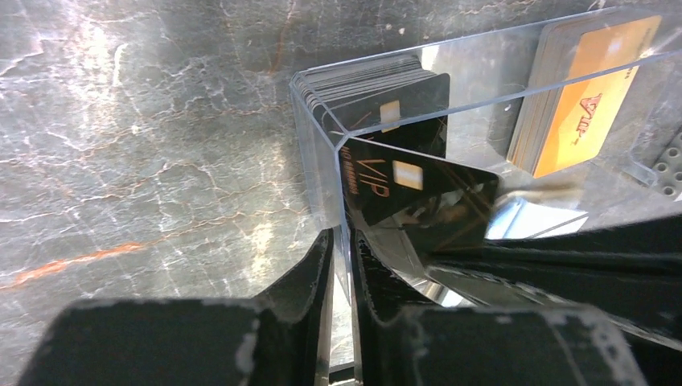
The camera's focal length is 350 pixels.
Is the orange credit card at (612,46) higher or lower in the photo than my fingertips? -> higher
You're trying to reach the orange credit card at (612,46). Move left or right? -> right
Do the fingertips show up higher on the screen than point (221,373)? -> yes
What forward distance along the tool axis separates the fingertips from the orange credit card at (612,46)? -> 90 mm
